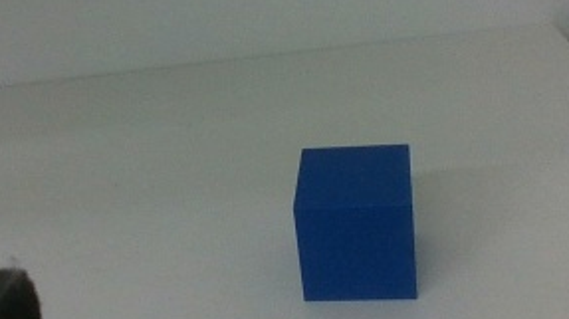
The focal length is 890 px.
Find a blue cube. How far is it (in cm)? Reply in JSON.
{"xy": [351, 207], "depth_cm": 36.7}
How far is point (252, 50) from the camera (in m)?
0.641
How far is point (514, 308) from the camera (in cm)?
37.7
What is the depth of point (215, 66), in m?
0.644
